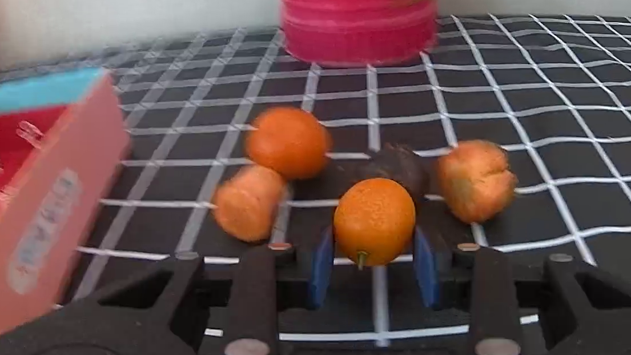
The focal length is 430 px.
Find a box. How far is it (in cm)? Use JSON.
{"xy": [56, 210], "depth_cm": 15.9}
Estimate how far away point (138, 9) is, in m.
0.457
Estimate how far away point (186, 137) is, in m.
0.267
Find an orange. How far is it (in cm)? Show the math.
Position in the image: (287, 140)
Endpoints: (253, 122), (326, 161)
Span in pixels = √((326 - 253)² + (161 - 122)²) = 83 px
Actual span ≈ 4.2 cm
Depth = focal length × actual span / span in pixels = 430 × 4.2 / 83 = 21.8 cm
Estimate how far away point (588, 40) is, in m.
0.393
